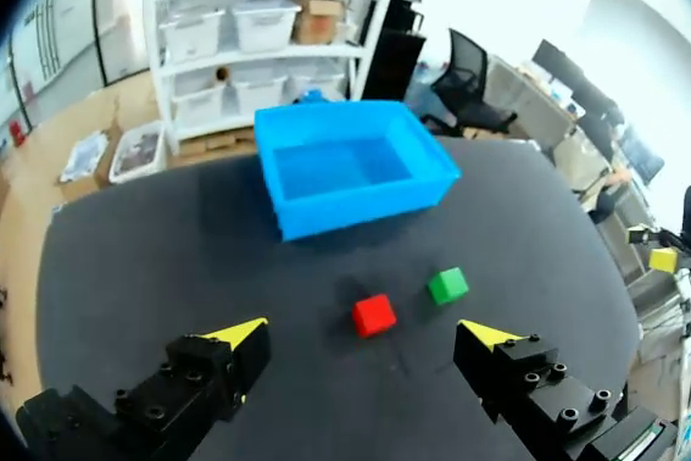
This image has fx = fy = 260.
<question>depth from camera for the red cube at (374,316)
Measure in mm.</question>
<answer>226</answer>
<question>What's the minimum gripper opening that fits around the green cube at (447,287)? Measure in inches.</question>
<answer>1.8</answer>
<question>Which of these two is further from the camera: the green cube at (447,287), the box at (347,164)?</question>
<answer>box</answer>
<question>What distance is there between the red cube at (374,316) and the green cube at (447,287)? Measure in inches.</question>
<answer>3.5</answer>
